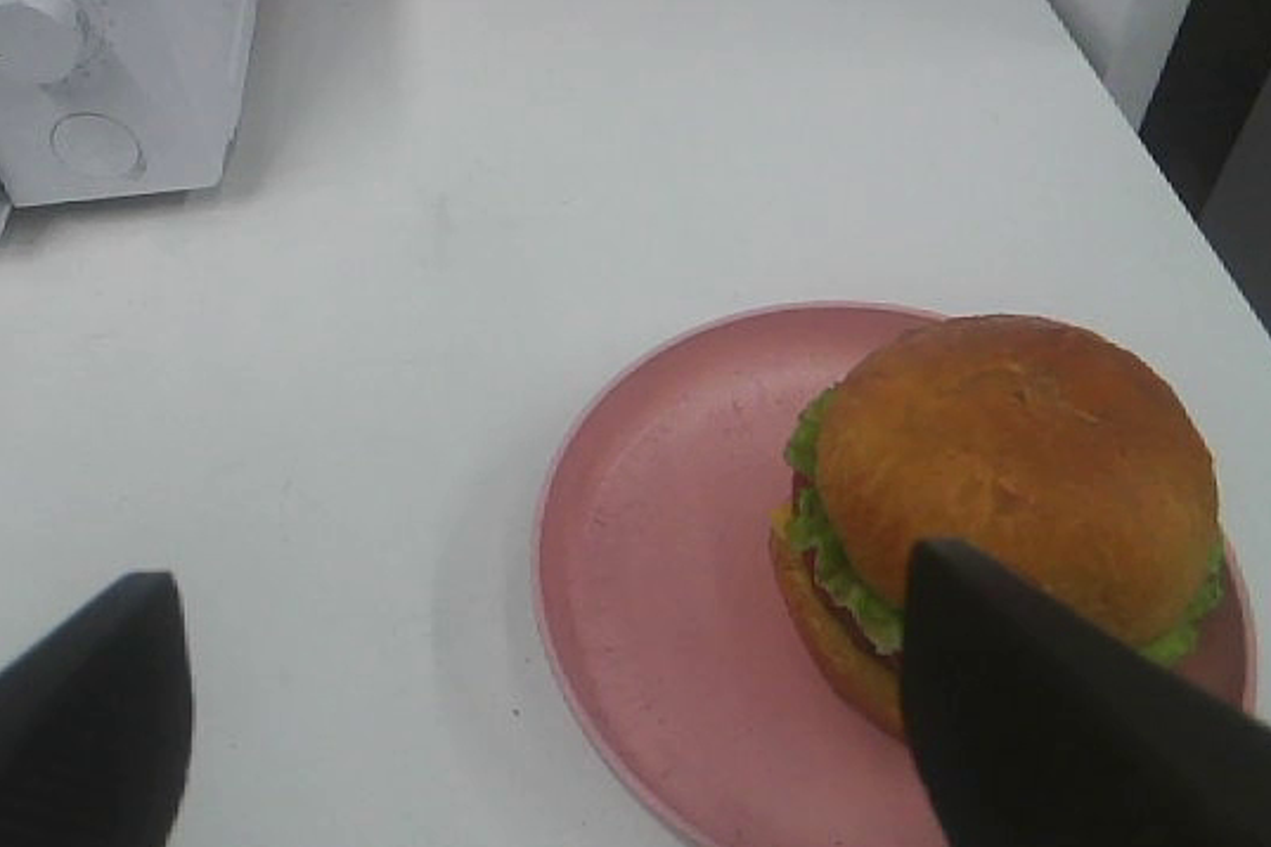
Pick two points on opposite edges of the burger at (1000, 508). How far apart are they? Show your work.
Real size ≈ 12.7 cm
Opposite edges: (776, 568), (1211, 453)
Size in pixels = √((1211 - 776)² + (568 - 453)²) = 450 px
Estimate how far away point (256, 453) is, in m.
0.45
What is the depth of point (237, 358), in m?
0.48
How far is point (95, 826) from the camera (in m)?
0.10
